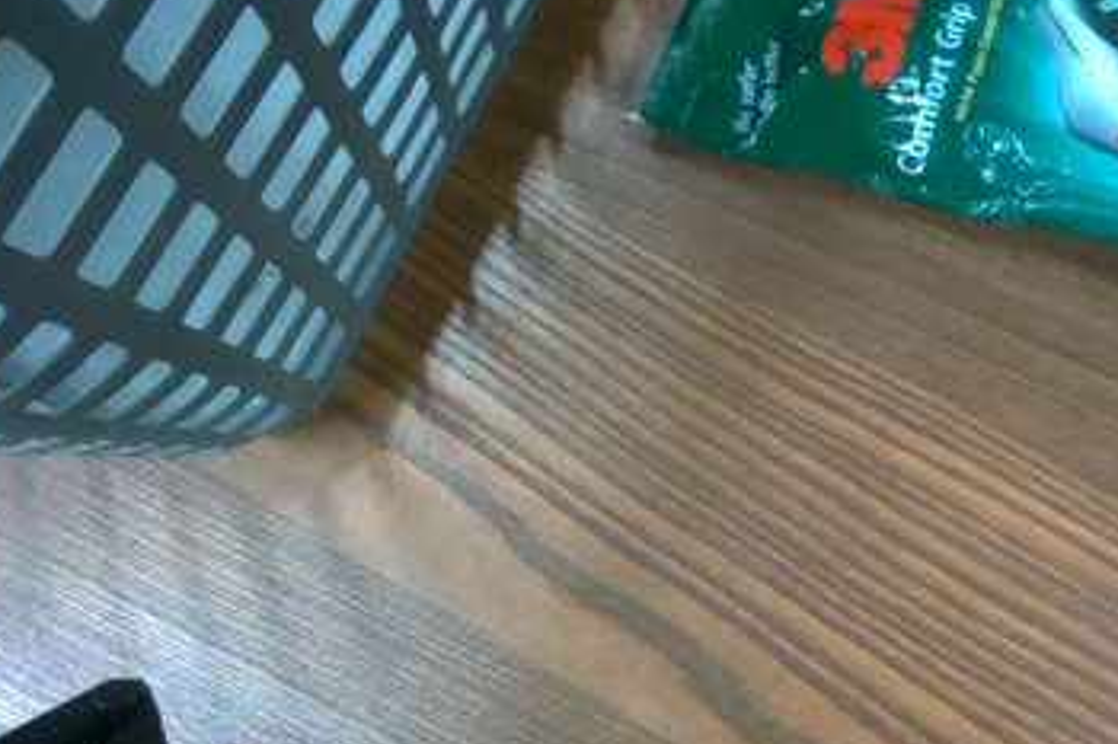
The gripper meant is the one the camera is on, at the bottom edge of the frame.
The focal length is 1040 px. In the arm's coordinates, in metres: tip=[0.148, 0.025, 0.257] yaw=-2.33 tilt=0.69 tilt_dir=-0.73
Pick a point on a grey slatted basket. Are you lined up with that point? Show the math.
Grey slatted basket: pixel (65, 215)
Spot straight below the gripper: (687, 653)
Error right in the image: about -0.108 m
Error up in the image: about 0.079 m
Image right, in the arm's axes = (cos(yaw), sin(yaw)) = (cos(-2.33), sin(-2.33)) = (-0.688, -0.725)
Image up, in the arm's axes = (-sin(yaw), cos(yaw)) = (0.725, -0.688)
Move = error right * image right + error up * image up = -0.108 * (-0.688, -0.725) + 0.079 * (0.725, -0.688) = (0.132, 0.024) m
New position = tip + move = (0.148, 0.025) + (0.132, 0.024) = (0.280, 0.049) m
Distance to move = sqrt(0.132^2 + 0.024^2) = 0.134 m
Lined up (within 0.02 m)? 0.134 >= 0.02, so no
